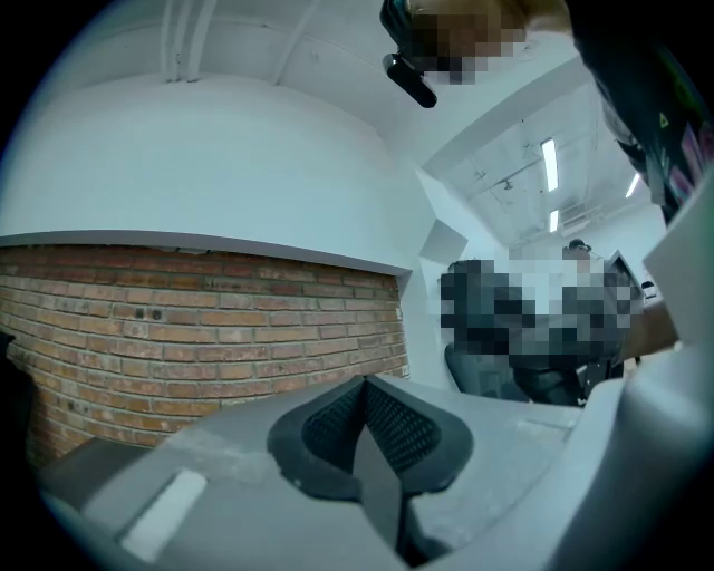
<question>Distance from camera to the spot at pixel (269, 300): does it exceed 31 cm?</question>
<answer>yes</answer>
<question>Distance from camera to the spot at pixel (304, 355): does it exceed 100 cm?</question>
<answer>no</answer>
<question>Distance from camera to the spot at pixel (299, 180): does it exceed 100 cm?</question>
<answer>no</answer>
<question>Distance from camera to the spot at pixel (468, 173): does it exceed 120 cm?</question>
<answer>yes</answer>
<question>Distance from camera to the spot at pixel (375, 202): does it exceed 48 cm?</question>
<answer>yes</answer>
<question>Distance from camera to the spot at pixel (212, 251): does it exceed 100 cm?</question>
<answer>no</answer>
